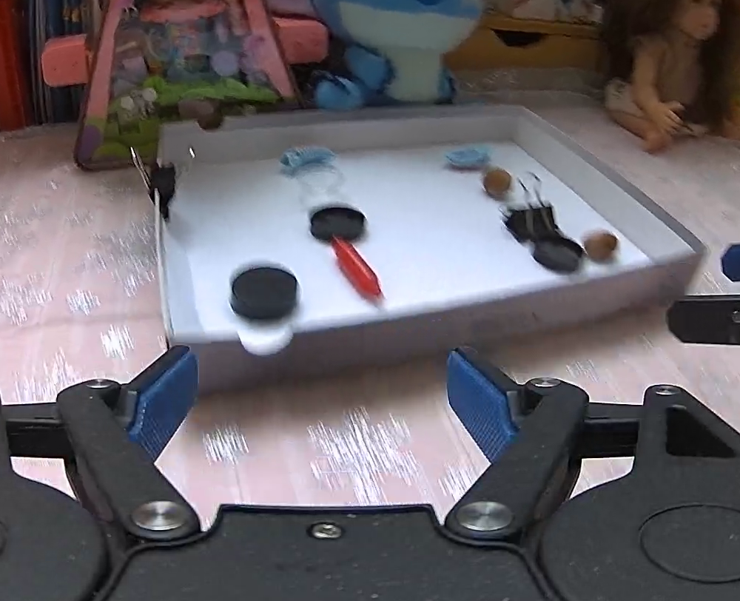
**Question:** does the point at (335, 49) sit closer to the lens than the point at (150, 222) does
Reply YES or NO.
**Answer:** NO

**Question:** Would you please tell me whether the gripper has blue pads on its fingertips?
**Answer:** Yes, the gripper's fingertips have blue pads.

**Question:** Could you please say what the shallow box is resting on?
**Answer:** A pale pink patterned cloth

**Question:** What's the camera depth reading for the point at (595, 449)?
**Answer:** 3.7 inches

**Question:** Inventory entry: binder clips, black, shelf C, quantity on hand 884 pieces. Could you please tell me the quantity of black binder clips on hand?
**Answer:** 884 pieces

**Question:** Tell me the distance between the camera and the shallow white tray at (610, 185).
**Answer:** 14.3 inches

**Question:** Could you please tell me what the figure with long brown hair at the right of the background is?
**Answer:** It is a doll sitting at the back of the scene.

**Question:** From the point at (730, 121), how far is the shallow white tray at (610, 185)?
**Answer:** 13.2 inches

